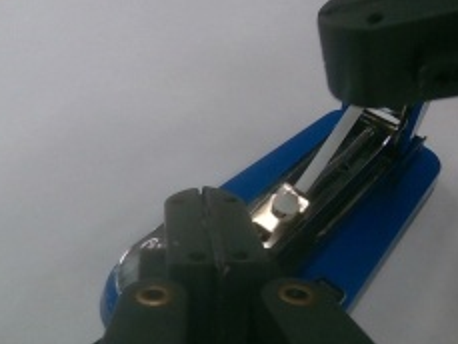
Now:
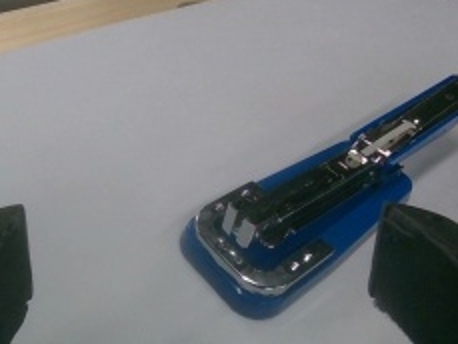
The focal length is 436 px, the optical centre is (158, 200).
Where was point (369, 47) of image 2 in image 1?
out of view
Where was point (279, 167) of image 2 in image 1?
[247, 159]
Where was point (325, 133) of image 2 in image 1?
[305, 102]
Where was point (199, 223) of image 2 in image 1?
[124, 274]
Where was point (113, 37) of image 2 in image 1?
[12, 7]
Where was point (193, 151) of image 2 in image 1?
[122, 151]
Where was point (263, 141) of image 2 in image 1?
[221, 124]
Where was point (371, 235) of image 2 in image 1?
[392, 248]
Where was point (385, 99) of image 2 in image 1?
hidden
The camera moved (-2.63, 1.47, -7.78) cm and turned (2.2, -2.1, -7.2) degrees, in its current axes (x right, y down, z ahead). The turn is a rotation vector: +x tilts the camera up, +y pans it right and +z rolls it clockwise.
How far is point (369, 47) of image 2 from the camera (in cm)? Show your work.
Same point in image 1: out of view, so can't triangulate
Depth ≈ 36.6 cm
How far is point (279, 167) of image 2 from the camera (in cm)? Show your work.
Same point in image 1: (247, 159)
Lens distortion: small
Corrected for the turn = (247, 159) rotated by (-2.2, 2.1, 7.2) degrees = (267, 188)
Parallax in y = 188 − 167 = 21 px
Pixels from centre = 188 − 200 = -12 px
Depth = (focal length × move down − pixels from centre × move ahead) ÷ parallax = (436 × 1.47 − (-12) × (-7.78)) ÷ 21 = (640.92 − 93.36) ÷ 21 = 547.56 ÷ 21 = 26.1 cm
